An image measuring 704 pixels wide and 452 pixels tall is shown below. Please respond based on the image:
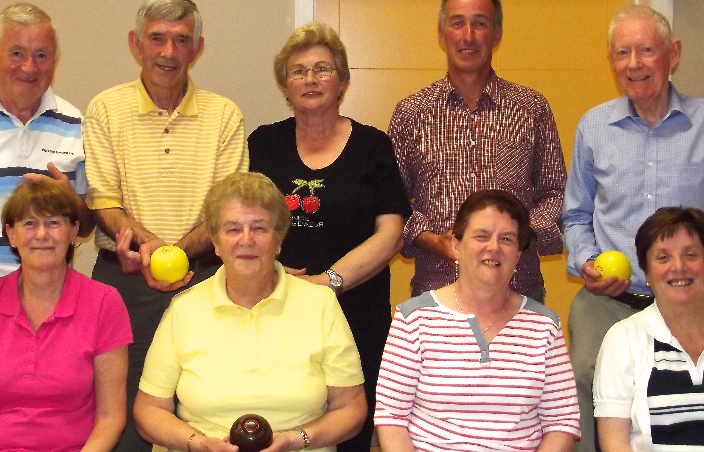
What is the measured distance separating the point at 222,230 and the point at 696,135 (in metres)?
1.79

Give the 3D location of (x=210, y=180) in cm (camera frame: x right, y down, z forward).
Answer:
(-55, -18, 308)

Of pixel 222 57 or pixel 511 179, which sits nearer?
pixel 511 179

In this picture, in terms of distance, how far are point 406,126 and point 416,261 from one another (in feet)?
1.97

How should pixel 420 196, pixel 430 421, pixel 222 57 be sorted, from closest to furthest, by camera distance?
pixel 430 421 → pixel 420 196 → pixel 222 57

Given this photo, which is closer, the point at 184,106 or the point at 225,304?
the point at 225,304

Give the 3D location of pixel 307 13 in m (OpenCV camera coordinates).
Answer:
(-0.26, -1.23, 4.62)

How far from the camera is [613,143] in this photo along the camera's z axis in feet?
10.0

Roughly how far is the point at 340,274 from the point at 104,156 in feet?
3.43

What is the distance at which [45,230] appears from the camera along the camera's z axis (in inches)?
98.0

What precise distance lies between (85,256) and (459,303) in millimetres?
2932

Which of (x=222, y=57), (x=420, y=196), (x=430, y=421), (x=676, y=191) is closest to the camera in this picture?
(x=430, y=421)

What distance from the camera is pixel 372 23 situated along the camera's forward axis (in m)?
4.73

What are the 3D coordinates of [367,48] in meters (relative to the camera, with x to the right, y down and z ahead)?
(0.09, -1.06, 4.75)

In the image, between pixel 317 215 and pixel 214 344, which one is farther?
pixel 317 215

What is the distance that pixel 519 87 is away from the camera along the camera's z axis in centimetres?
357

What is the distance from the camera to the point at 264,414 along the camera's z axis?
7.95ft

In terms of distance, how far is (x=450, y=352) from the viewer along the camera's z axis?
2.41m

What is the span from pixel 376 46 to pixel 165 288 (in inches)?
96.3

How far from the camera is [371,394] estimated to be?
3.11m

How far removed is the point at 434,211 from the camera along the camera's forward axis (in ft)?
11.1

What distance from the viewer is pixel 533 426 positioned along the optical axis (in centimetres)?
242

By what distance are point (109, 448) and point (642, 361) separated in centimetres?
167
